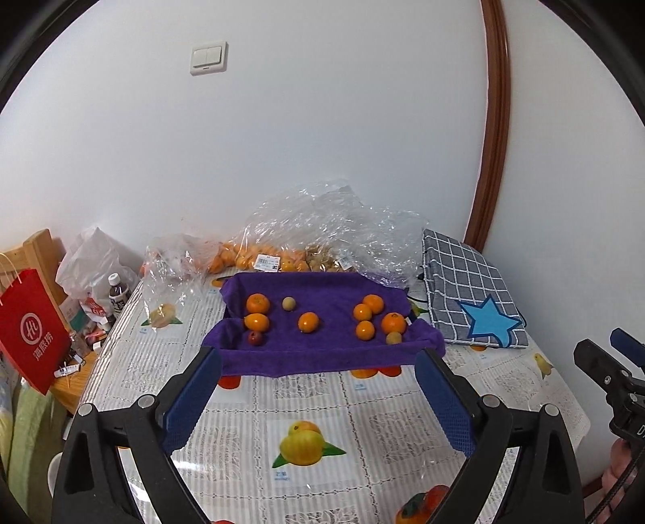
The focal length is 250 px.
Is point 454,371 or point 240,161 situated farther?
point 240,161

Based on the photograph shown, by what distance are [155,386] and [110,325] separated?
1.209ft

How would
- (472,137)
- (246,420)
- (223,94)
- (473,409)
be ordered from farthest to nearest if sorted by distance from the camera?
1. (472,137)
2. (223,94)
3. (246,420)
4. (473,409)

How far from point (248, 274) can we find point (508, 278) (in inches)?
28.28

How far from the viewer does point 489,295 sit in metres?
0.48

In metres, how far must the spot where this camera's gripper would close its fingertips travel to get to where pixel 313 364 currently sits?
0.23

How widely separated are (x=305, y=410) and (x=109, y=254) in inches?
23.22

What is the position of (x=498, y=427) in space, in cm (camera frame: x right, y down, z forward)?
(5.5, 4.6, 5.1)

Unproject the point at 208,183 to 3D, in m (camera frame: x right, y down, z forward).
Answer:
(-0.275, -0.239, 0.541)

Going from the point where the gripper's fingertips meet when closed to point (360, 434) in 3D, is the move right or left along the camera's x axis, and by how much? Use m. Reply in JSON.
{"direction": "right", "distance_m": 0.053}

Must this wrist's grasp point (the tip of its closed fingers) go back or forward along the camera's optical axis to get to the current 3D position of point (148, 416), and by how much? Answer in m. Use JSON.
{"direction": "back", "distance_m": 0.074}

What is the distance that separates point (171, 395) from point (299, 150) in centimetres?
58.5

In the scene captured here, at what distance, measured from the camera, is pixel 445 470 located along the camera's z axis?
0.21 m

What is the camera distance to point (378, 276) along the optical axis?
0.51 meters

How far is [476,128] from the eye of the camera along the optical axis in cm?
53.2

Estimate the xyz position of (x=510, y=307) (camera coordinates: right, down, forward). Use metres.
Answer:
(0.447, 0.066, 0.446)

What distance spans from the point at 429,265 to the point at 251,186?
47.2cm

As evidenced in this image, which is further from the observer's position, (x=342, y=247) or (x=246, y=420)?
(x=342, y=247)

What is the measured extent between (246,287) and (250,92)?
45.1 cm

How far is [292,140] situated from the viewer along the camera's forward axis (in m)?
0.52

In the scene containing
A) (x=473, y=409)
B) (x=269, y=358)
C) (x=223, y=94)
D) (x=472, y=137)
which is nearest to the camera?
(x=473, y=409)

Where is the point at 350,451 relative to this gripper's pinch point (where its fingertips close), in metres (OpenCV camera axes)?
(0.039, 0.173, 0.115)

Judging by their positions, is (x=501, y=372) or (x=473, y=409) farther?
(x=501, y=372)

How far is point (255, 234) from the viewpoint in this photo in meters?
0.57

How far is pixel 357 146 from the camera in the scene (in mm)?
550

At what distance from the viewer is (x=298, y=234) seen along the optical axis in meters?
0.59

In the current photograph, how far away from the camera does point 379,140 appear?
0.55m
